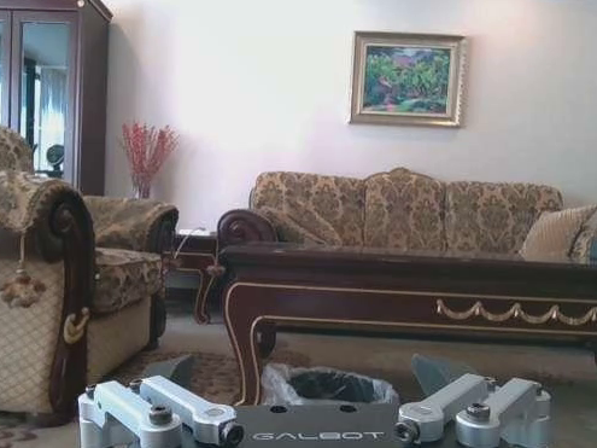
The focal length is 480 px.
How far into the scene is the table located at x=432, y=290, counting from the camera?
(A) 2.49 m (B) 1.34 m
B
Could you figure out which of the point at x=586, y=188 and the bin located at x=328, y=384 is farther away?
(A) the point at x=586, y=188 (B) the bin located at x=328, y=384
A
In the actual world, the table located at x=432, y=290 is how far from the bin located at x=328, y=384?
(A) 1.03 m (B) 0.48 m
B
Which sits in front relative to the camera, the point at x=47, y=192 or the point at x=41, y=131?
(A) the point at x=47, y=192 (B) the point at x=41, y=131
A
The point at x=548, y=225 vs the point at x=589, y=23, which is nearer the lens?
(A) the point at x=548, y=225 (B) the point at x=589, y=23
A
camera to the point at x=189, y=65 distance pls
(A) 1.95 m (B) 6.16 m (C) 10.95 m (D) 3.47 m
D
